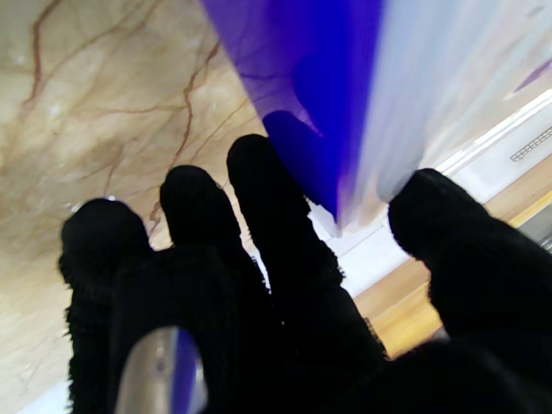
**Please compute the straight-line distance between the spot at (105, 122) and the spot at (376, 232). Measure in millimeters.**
359 millimeters

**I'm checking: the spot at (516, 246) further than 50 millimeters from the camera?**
yep

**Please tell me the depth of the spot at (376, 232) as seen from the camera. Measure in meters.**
That's 0.41 meters.

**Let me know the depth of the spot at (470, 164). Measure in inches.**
16 inches from the camera.

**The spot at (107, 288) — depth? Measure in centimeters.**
I'd estimate 8 centimeters.

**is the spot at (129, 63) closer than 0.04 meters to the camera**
nope

